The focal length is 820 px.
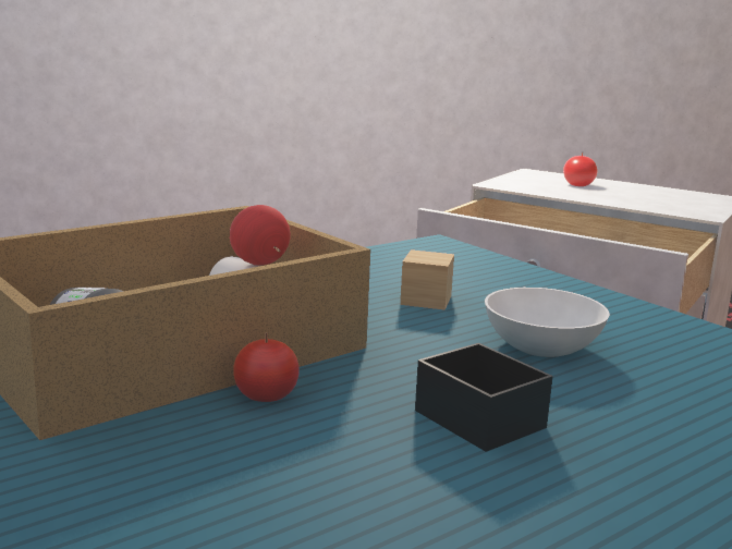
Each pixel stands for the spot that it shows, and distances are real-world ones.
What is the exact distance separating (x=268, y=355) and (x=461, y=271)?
0.55 m

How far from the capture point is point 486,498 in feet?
2.18

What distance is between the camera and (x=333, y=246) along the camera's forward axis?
3.138ft

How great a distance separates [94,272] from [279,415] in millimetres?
340

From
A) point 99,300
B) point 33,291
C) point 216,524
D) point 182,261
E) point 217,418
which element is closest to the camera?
point 216,524

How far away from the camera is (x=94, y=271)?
3.214 feet

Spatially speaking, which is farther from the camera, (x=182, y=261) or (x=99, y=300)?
(x=182, y=261)

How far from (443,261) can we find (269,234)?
27.1 centimetres

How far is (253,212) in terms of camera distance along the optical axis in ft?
3.08

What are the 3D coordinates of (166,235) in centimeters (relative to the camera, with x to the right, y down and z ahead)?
(-25.3, -4.9, 103.0)

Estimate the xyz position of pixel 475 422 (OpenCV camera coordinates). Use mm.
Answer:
(99, 134, 742)

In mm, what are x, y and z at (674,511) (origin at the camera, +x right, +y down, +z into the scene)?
(247, 190, 660)

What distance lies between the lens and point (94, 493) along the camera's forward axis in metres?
0.65

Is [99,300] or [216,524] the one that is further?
[99,300]

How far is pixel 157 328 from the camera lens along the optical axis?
0.77 metres

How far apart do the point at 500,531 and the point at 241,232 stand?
465 mm

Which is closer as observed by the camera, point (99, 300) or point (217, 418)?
point (99, 300)

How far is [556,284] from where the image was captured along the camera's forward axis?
122.5 cm

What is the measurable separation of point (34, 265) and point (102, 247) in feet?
0.27

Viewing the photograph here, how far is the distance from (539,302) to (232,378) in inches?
16.21

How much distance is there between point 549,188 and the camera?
1.93 m

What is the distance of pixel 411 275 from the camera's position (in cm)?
109.5

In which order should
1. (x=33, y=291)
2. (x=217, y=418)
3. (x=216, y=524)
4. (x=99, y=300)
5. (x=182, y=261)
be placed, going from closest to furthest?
(x=216, y=524) < (x=99, y=300) < (x=217, y=418) < (x=33, y=291) < (x=182, y=261)
